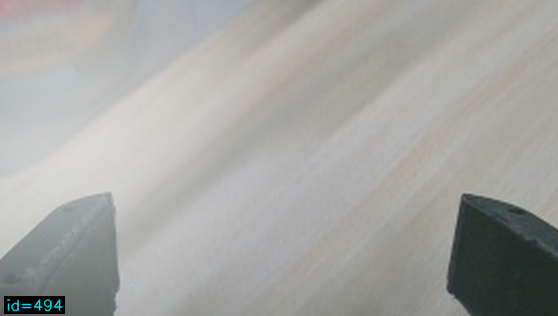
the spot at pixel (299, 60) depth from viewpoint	17.0 centimeters
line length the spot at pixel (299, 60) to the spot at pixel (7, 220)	11.3 centimeters
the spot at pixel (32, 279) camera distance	6.2 centimeters
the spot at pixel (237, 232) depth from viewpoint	13.7 centimeters
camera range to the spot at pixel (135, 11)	17.1 centimeters
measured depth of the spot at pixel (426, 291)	13.1 centimeters
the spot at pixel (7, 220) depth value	13.7 centimeters
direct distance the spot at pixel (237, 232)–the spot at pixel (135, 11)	9.4 centimeters
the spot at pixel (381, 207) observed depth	14.3 centimeters
